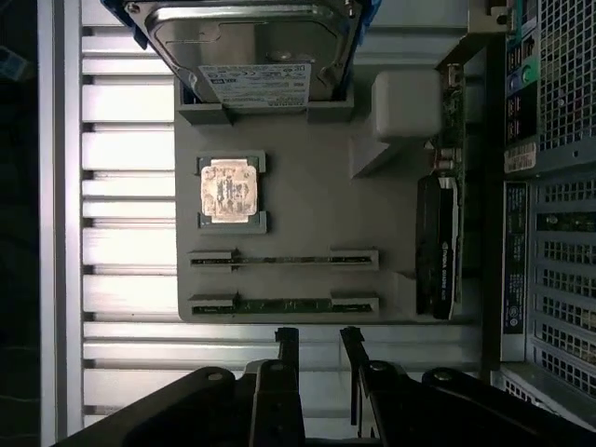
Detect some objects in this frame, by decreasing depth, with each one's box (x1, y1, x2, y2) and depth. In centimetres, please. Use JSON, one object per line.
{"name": "black graphics card", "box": [415, 173, 459, 319], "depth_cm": 22.5}
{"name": "silver hard drive", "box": [123, 0, 368, 109], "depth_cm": 18.6}

